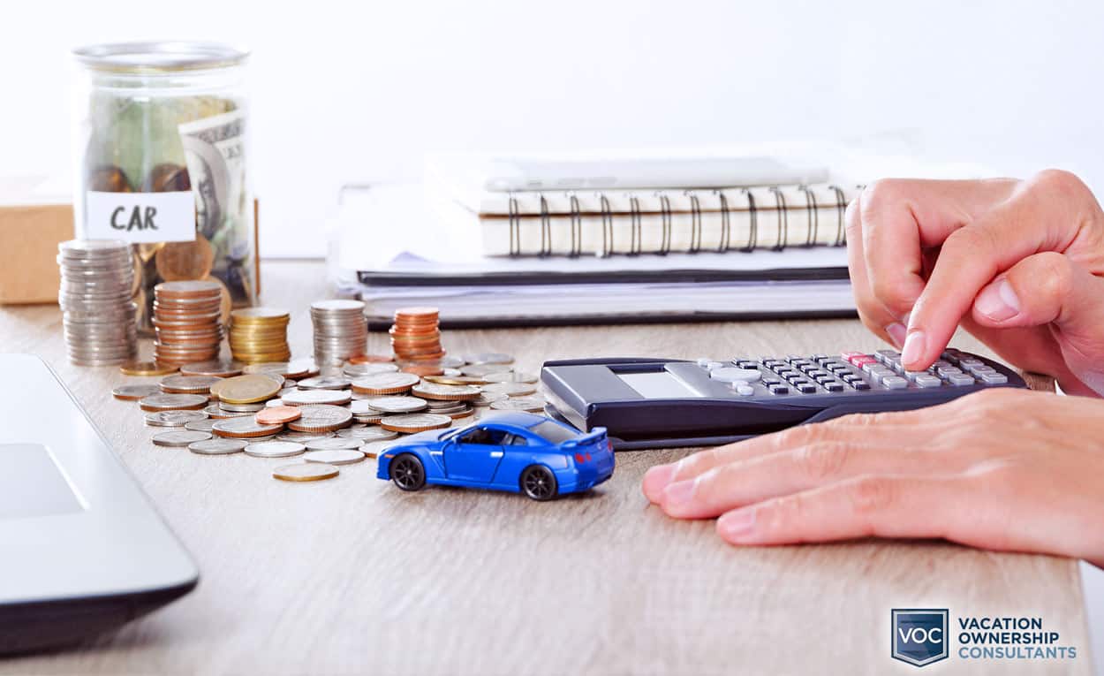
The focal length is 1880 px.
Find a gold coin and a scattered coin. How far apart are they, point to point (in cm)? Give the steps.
Gold coin: pixel (246, 389), depth ≈ 66.3 cm
Scattered coin: pixel (243, 428), depth ≈ 62.1 cm
Difference in the image plane ≈ 1.3 cm
Depth difference = 66.3 − 62.1 = 4.2 cm
Straight-line distance = √(difference in the image plane² + depth difference²) = √(1.3² + 4.2²) = 4.4 cm
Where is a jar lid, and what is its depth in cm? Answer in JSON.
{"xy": [159, 56], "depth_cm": 75.6}
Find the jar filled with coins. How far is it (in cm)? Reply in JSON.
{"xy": [167, 163], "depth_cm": 73.4}
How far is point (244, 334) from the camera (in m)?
0.719
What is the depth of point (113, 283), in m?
0.716
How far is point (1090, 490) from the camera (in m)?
0.529
